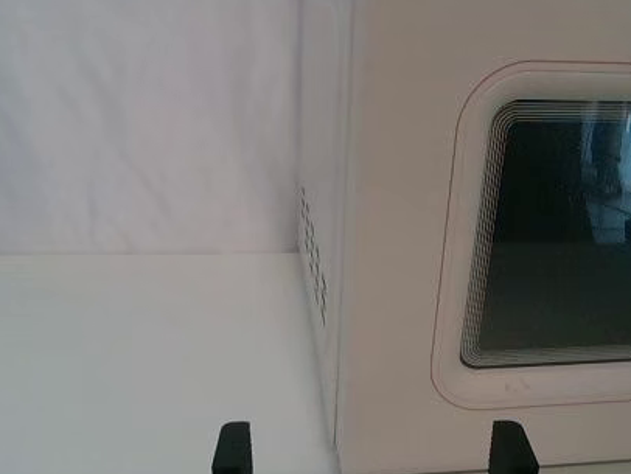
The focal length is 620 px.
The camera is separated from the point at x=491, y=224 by 252 mm.
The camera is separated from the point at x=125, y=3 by 481 mm.
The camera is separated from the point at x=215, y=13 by 488 mm.
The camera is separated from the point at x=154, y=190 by 547 mm.
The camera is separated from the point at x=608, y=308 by 279 mm.
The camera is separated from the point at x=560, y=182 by 249 mm.
